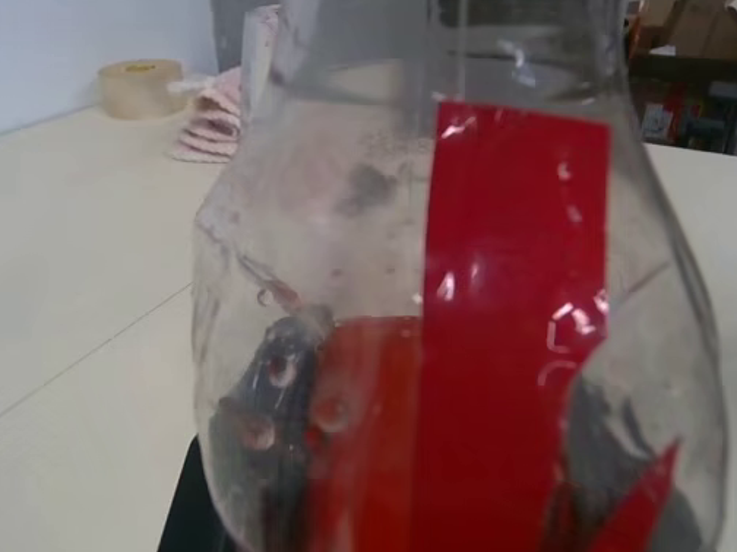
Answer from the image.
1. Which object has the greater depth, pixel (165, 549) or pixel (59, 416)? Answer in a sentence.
Pixel (59, 416) is further.
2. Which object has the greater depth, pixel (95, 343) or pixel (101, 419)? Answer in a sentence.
Pixel (95, 343) is further.
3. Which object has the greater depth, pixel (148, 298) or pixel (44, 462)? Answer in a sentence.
Pixel (148, 298) is further.
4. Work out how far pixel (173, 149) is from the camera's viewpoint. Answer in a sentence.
That's 25 in.
